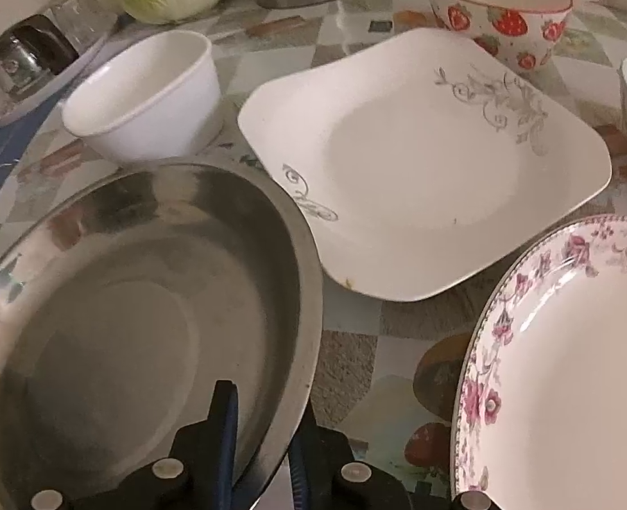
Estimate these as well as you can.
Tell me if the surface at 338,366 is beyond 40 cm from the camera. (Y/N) N
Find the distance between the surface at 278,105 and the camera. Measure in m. 0.216
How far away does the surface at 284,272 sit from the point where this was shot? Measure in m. 0.142
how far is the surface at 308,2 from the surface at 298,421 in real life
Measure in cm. 41.1
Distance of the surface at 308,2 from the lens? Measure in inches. 14.2
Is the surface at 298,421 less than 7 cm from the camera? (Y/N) N
